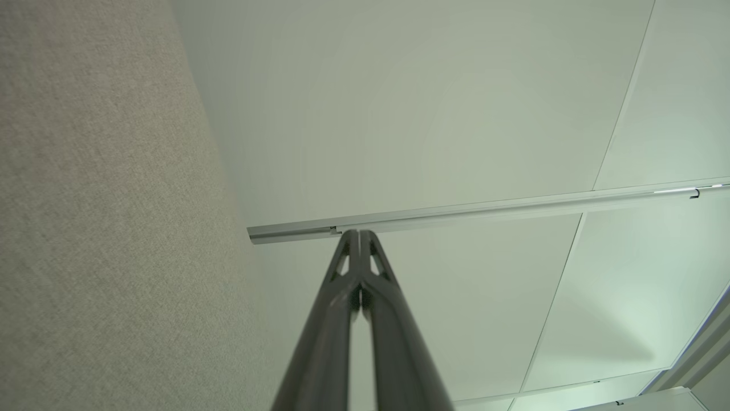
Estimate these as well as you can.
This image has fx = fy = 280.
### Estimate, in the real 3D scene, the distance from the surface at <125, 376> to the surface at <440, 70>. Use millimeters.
696 mm or so.

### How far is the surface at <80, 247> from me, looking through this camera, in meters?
It's roughly 0.158 m from the lens.

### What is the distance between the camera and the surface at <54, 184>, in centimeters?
Close to 14.7 cm.

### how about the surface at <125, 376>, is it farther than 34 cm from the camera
Nope.

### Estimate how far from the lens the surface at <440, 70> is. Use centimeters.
Its depth is about 61.4 cm.

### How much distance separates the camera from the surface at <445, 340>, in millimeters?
1058 mm.

